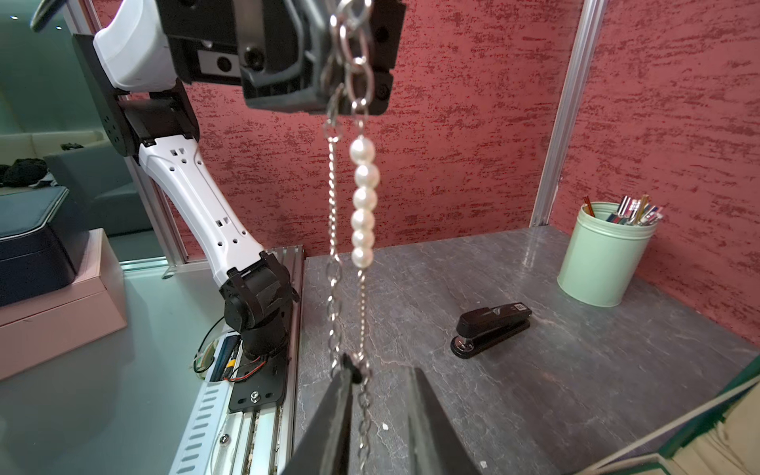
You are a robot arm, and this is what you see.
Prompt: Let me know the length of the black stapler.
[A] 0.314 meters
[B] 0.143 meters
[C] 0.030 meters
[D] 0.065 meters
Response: B

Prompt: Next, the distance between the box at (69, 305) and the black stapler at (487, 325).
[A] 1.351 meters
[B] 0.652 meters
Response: B

